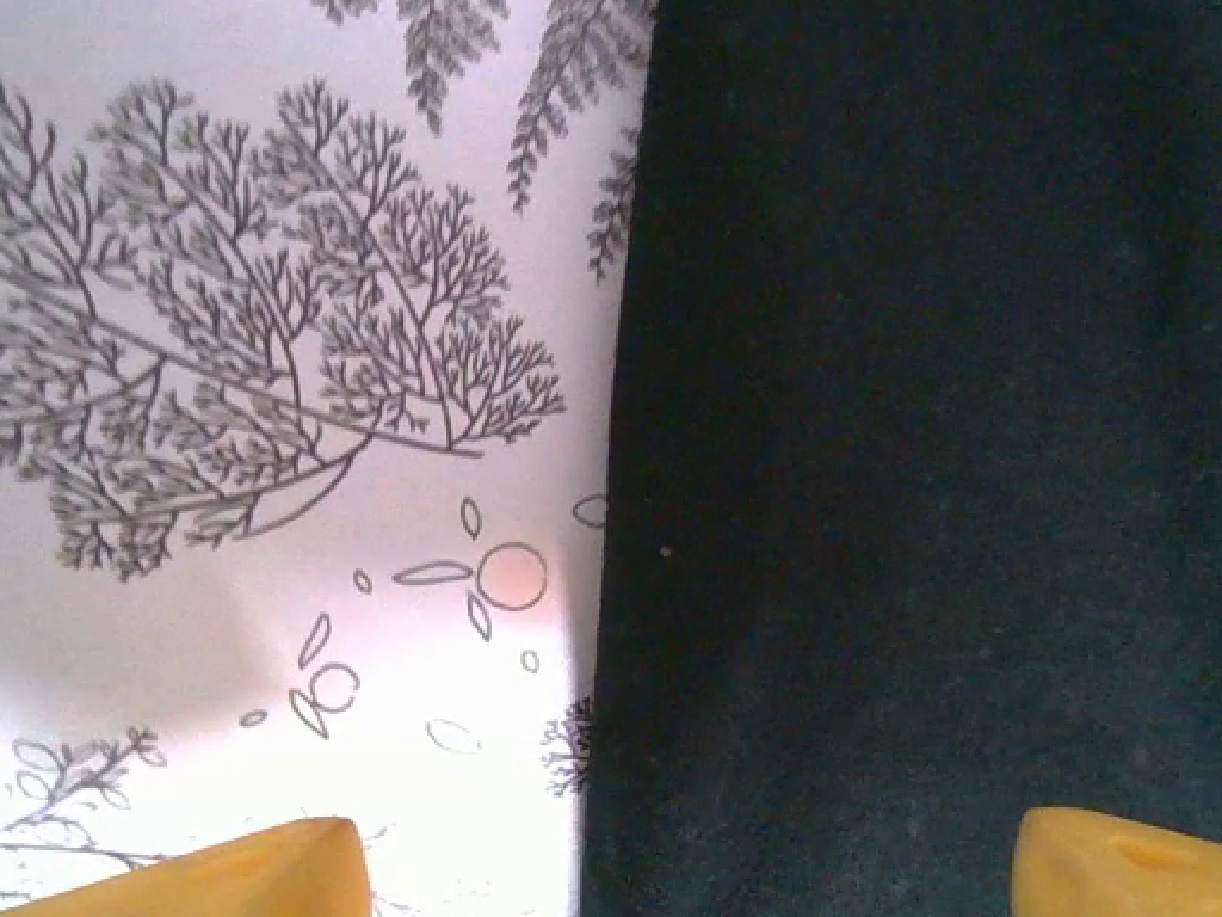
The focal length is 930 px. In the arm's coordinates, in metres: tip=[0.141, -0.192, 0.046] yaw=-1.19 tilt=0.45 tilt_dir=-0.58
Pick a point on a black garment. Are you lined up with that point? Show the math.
Black garment: pixel (1022, 428)
Where the gripper would land: (588, 717)
Gap right in the image ≈ 0.067 m
Gap up in the image ≈ 0.036 m
Image right, in the arm's axes = (cos(yaw), sin(yaw)) = (cos(-1.19), sin(-1.19)) = (0.372, -0.928)
Image up, in the arm's axes = (-sin(yaw), cos(yaw)) = (0.928, 0.372)
Move = gap right * image right + gap up * image up = 0.067 * (0.372, -0.928) + 0.036 * (0.928, 0.372) = (0.058, -0.049) m
Target = tip + move = (0.141, -0.192) + (0.058, -0.049) = (0.199, -0.241) m
Length of the move = sqrt(0.058^2 + (-0.049)^2) = 0.076 m
Lined up (within 0.02 m)? 0.076 >= 0.02, so no
